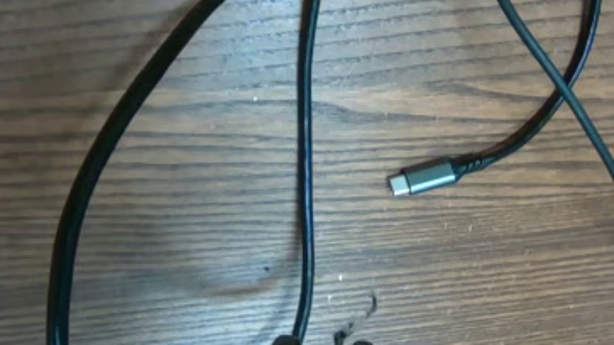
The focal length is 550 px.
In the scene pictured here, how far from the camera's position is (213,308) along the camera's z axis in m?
0.23

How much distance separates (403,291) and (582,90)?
0.12m

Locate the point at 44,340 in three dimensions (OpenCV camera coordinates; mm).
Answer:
(-104, 67, 222)

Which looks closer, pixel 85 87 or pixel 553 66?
pixel 85 87

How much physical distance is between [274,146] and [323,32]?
0.05 m

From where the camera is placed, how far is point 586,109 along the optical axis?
251 millimetres

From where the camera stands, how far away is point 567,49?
241mm

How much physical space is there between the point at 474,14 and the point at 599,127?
0.286ft

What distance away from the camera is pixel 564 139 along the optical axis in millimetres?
252

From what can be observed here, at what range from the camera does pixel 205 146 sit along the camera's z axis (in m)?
0.22

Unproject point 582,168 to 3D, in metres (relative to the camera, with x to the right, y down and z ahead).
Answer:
(0.133, -0.002, 0.259)

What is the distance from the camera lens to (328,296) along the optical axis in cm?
24.6

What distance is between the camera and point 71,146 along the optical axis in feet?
0.68

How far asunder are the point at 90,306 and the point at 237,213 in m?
0.07

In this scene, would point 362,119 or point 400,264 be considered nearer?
point 362,119

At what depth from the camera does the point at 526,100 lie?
24.3 centimetres

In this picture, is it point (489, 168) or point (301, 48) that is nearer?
point (301, 48)

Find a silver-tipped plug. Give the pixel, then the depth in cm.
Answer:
(423, 178), 23.7 cm
